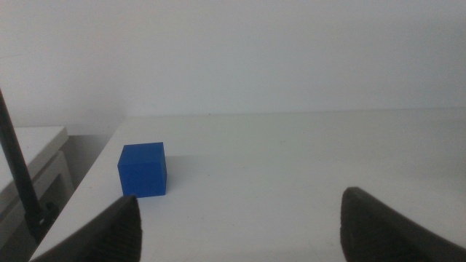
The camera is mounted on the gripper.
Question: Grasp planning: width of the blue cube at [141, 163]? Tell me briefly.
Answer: I'd say 54 mm.

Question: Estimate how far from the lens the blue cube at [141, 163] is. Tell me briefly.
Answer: The camera is 395 mm from the blue cube at [141, 163].

